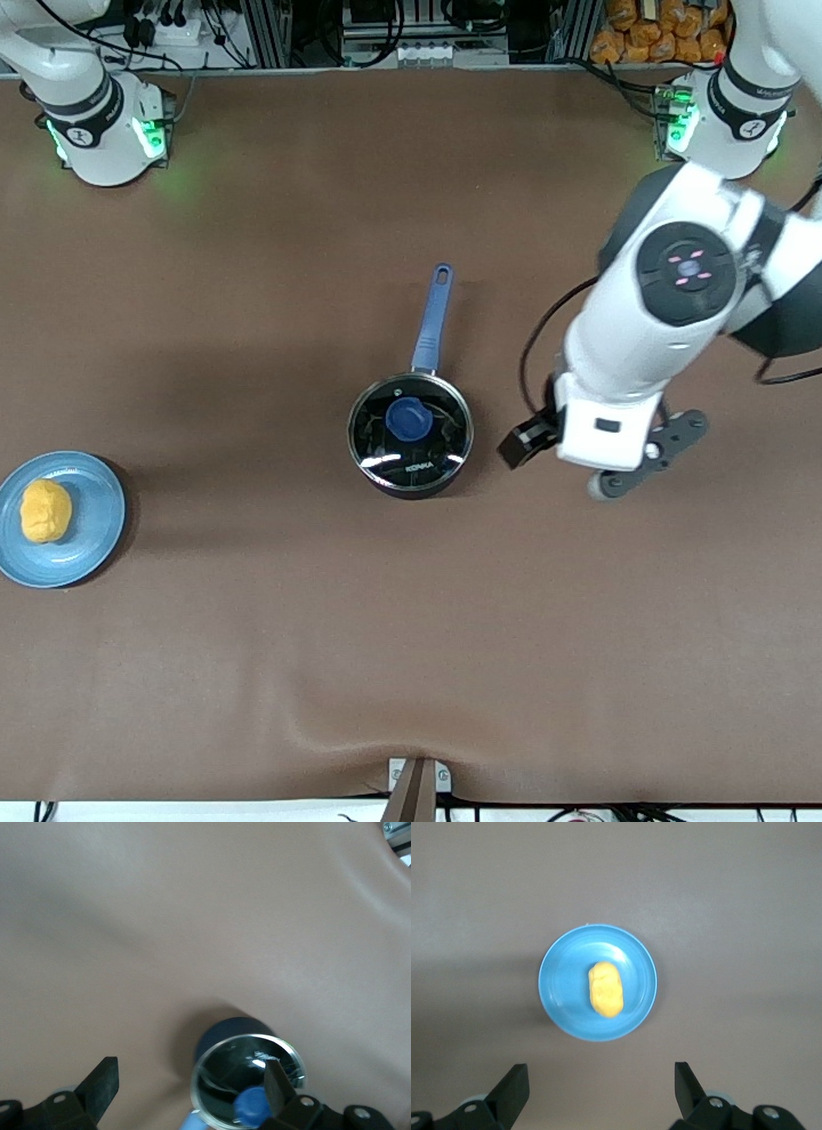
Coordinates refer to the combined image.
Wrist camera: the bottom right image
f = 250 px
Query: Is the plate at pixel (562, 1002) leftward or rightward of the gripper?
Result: Left
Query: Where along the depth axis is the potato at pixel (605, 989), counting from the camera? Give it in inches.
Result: 15.1 inches
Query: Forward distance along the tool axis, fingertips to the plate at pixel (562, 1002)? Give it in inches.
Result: 10.5 inches
